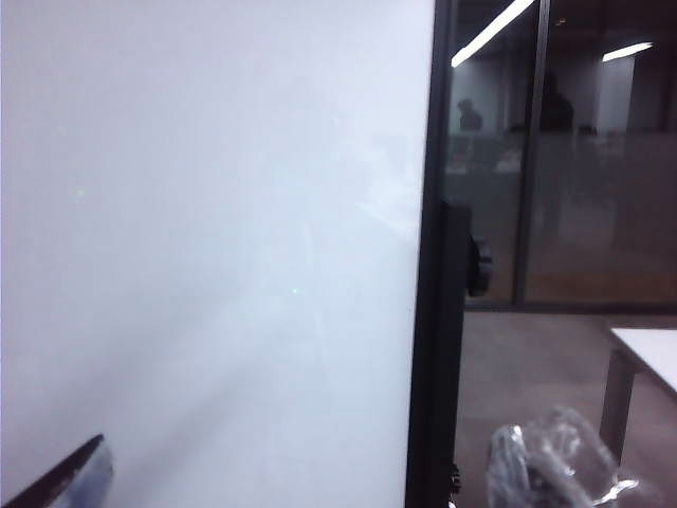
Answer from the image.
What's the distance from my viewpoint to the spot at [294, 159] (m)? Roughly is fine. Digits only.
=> 0.37
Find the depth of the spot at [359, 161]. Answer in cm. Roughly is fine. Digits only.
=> 37
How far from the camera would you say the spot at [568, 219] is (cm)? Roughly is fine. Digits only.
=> 275
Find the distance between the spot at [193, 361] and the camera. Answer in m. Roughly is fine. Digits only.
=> 0.40
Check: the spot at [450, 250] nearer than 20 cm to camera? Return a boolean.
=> False
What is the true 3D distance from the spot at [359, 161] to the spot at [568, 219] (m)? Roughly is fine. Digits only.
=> 2.70
